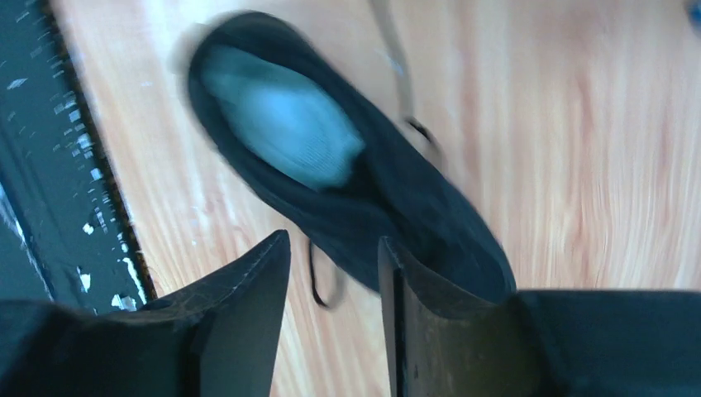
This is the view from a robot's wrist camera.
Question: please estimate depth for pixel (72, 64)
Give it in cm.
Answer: 23.1 centimetres

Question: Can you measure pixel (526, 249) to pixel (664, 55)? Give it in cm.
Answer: 18.9 centimetres

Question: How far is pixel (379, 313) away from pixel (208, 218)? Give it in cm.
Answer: 16.5 centimetres

